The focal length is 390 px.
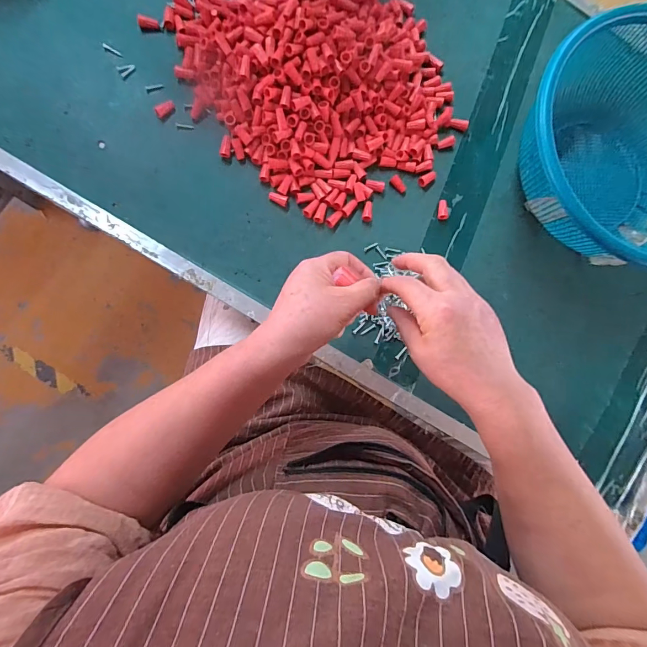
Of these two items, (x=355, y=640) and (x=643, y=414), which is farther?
(x=643, y=414)

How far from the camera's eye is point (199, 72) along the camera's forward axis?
44.1 centimetres

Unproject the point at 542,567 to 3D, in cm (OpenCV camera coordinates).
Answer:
(16.3, 18.2, 29.9)

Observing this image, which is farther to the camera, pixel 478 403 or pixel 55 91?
pixel 55 91

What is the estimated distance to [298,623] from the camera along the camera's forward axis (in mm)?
170

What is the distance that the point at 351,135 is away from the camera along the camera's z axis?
476 millimetres

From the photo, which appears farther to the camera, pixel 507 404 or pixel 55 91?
pixel 55 91

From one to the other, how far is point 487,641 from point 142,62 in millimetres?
600

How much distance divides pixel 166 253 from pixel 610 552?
486mm

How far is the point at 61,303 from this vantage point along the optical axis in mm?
1136

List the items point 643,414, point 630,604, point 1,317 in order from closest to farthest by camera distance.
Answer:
point 630,604 < point 643,414 < point 1,317

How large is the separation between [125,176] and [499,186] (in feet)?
1.508

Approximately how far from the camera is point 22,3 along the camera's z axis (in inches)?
17.21

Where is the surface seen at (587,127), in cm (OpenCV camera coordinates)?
(34.7, -25.9, 52.4)

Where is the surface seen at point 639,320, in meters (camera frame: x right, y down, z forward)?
(0.414, -0.004, 0.527)

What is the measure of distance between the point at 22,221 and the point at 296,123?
1073 mm

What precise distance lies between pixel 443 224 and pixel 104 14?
0.471 m

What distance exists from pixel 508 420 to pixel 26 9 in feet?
2.186

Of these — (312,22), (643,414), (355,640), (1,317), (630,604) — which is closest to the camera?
(355,640)

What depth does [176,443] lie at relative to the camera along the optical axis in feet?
0.950

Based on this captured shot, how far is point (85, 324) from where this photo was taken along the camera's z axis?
3.701ft

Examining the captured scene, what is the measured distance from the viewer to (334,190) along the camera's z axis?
47.0cm

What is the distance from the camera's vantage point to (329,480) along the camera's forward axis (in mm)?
335
